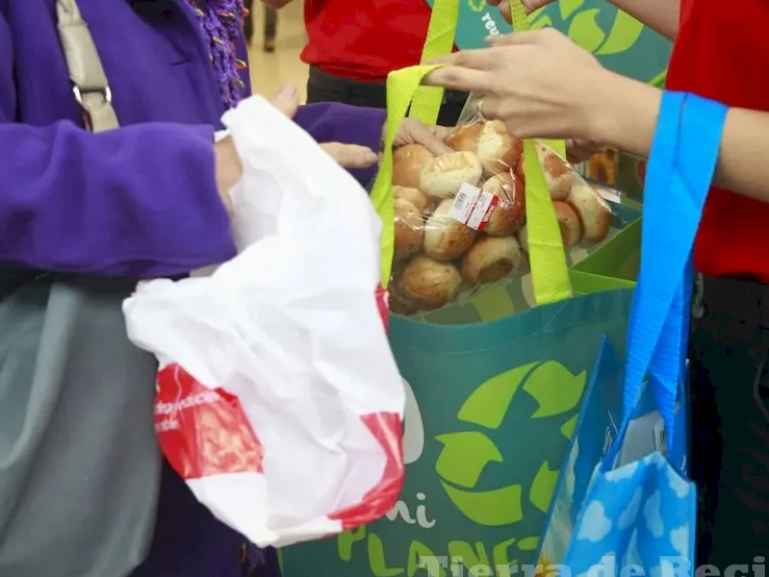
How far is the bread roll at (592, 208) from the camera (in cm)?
96.1
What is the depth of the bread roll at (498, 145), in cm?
88.2
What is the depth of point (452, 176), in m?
0.861
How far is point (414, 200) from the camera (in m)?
0.863
